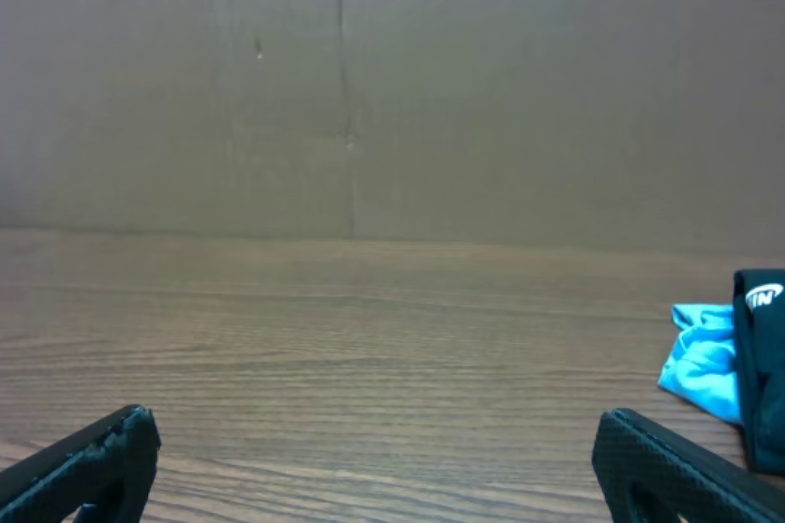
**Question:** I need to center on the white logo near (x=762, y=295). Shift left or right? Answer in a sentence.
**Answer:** In this image, the white logo near (x=762, y=295) sits on the gripper's right.

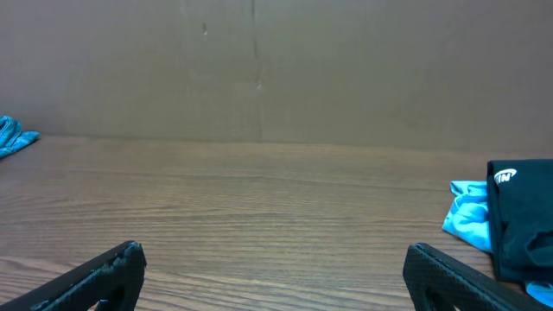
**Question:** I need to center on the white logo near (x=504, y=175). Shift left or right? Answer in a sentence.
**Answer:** In this image, the white logo near (x=504, y=175) sits on the gripper's right.

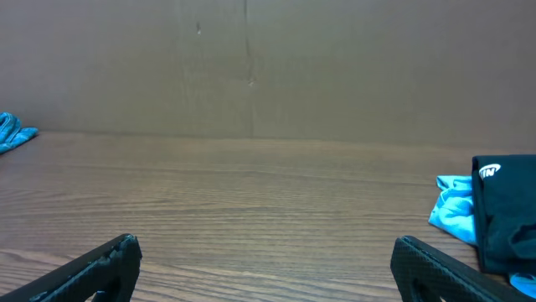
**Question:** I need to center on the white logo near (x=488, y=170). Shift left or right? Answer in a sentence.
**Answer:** In this image, the white logo near (x=488, y=170) sits on the gripper's right.

